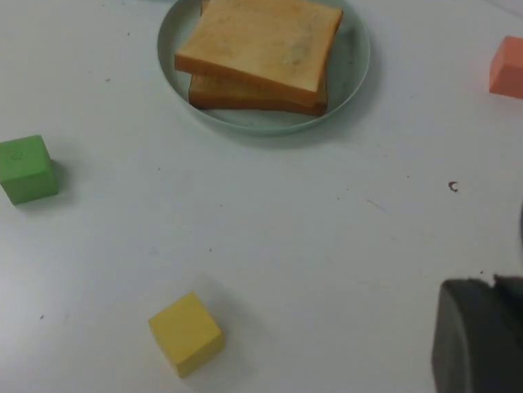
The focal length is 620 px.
Would the green cube at (25,173) sit on the left once the photo is rotated through 180 degrees?
=> no
Claim one: the green cube at (25,173) sits left of the yellow cube at (187,334). Claim two: the green cube at (25,173) sits right of the yellow cube at (187,334). Which claim is true, the first claim or the second claim?
=> the first claim
Which would need the larger protective sleeve, the green cube at (25,173) or the top slice at (263,34)?
=> the top slice
For the sentence 'the yellow cube at (187,334) is ___ than the top slice at (263,34)', which word would give a wrong statement, bigger or smaller?
=> bigger
